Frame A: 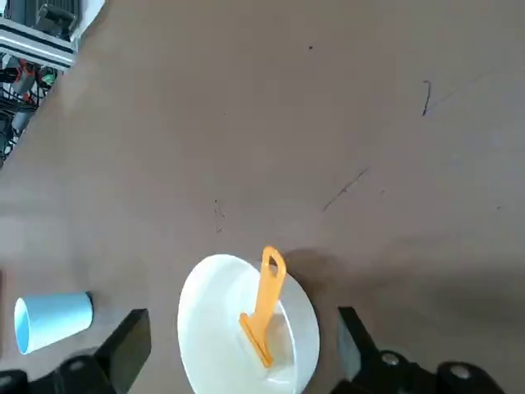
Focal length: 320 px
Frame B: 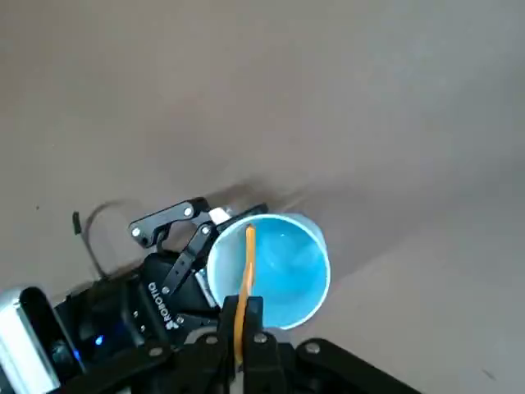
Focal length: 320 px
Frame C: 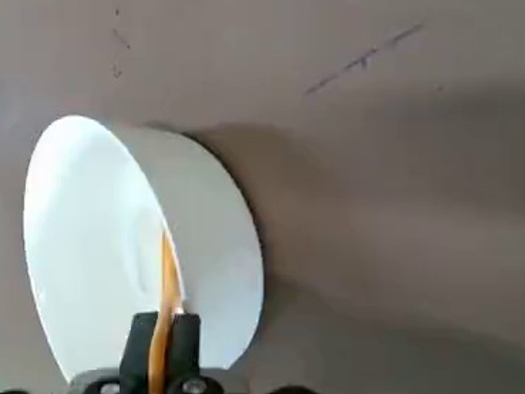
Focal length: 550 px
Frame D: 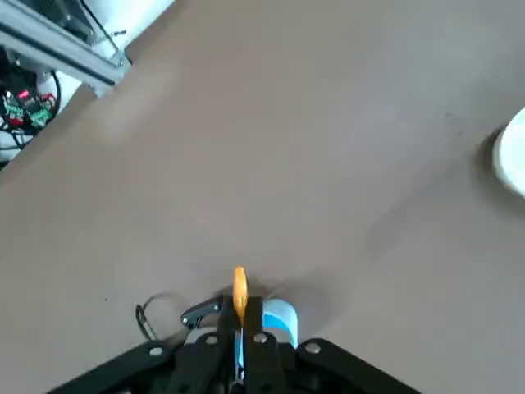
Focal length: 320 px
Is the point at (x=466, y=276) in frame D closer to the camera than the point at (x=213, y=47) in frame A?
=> no
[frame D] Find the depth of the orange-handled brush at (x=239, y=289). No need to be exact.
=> 15 cm
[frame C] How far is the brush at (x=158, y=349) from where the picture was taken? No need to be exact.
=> 13 cm
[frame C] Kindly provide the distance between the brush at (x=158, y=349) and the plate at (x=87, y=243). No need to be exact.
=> 13 cm
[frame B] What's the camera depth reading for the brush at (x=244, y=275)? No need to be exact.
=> 16 cm
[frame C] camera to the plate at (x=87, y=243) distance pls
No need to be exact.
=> 24 cm
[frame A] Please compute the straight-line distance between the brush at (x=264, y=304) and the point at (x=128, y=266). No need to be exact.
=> 28 cm
